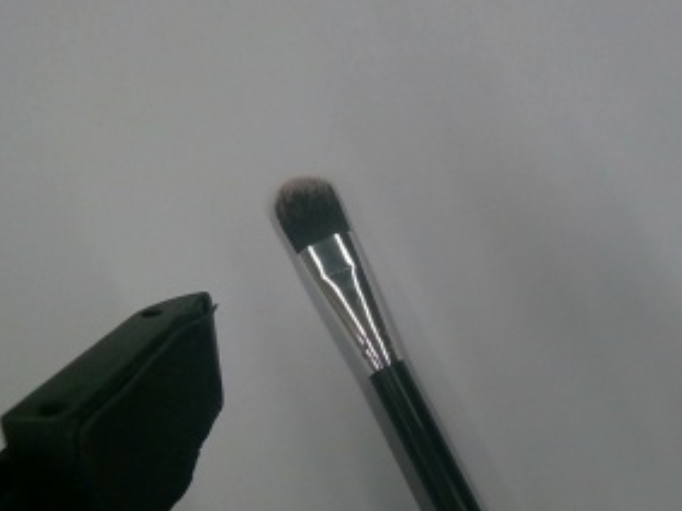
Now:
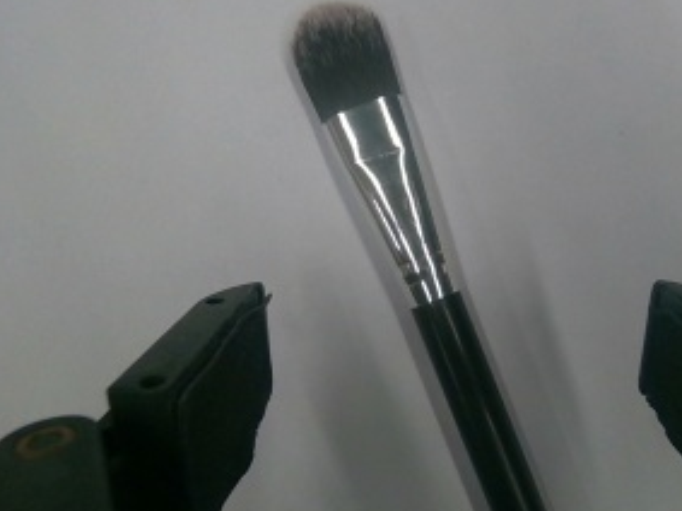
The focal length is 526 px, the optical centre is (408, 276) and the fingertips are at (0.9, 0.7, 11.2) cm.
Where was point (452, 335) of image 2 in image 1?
[400, 392]
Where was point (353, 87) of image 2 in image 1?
[316, 229]
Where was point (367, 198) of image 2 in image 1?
[333, 303]
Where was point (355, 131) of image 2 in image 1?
[319, 256]
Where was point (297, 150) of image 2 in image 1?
[280, 277]
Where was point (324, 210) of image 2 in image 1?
[302, 317]
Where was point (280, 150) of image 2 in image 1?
[267, 276]
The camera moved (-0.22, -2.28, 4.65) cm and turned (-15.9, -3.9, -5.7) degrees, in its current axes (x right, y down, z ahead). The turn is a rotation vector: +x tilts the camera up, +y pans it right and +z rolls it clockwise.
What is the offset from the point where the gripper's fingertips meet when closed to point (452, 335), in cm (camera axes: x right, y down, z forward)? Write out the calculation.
In image 1: (400, 392)
Lens distortion: small
With the camera's turn undone = (400, 392) rotated by (15.9, 3.9, 5.7) degrees = (432, 245)
Disparity in y = 245 - 335 = -90 px
Pixels from centre = 245 - 276 = -31 px
Depth = (focal length × move down - pixels from centre × move ahead) / disparity = (526 × (-2.28) - (-31) × 4.65) / (-90) = (-1199.28 - (-144.15)) / (-90) = -1055.13 / (-90) = 11.7 cm
Right of the camera = (x - centre x) × depth / focal length = (452 - 408) × 11.7 / 526 = 1.0 cm
Down from the camera = (y - centre y) × depth / focal length = (335 - 276) × 11.7 / 526 = 1.3 cm
From the fingertips = (right, down, depth) - fingertips = (1.0, 1.3, 11.7) - (0.9, 0.7, 11.2) = (0.1, 0.6, 0.5) cm
Is that point where the fingertips would close? yes
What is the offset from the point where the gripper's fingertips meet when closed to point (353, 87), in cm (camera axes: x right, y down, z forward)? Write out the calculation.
In image 1: (316, 229)
Lens distortion: small
With the camera's turn undone = (316, 229) rotated by (15.9, 3.9, 5.7) degrees = (361, 68)
Disparity in y = 68 - 87 = -19 px
Pixels from centre = 68 - 276 = -208 px
Depth = (focal length × move down - pixels from centre × move ahead) / disparity = (526 × (-2.28) - (-208) × 4.65) / (-19) = (-1199.28 - (-967.2)) / (-19) = -232.08 / (-19) = 12.2 cm
Right of the camera = (x - centre x) × depth / focal length = (353 - 408) × 12.2 / 526 = -1.3 cm
Down from the camera = (y - centre y) × depth / focal length = (87 - 276) × 12.2 / 526 = -4.4 cm
From the fingertips = (right, down, depth) - fingertips = (-1.3, -4.4, 12.2) - (0.9, 0.7, 11.2) = (-2.2, -5.1, 1.0) cm
Is that point where the fingertips would close? no
